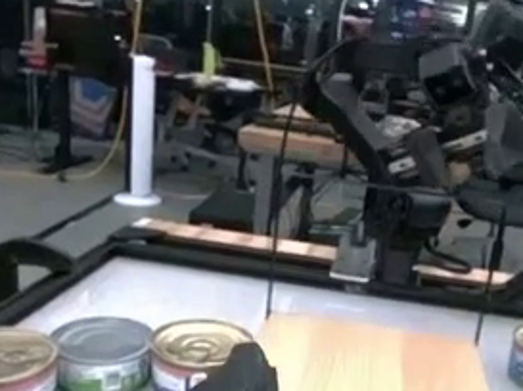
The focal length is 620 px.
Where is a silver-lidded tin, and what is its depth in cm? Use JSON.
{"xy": [104, 342], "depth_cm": 54.5}
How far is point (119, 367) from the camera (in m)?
0.517
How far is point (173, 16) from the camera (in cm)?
411.2
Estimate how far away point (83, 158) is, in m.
5.012
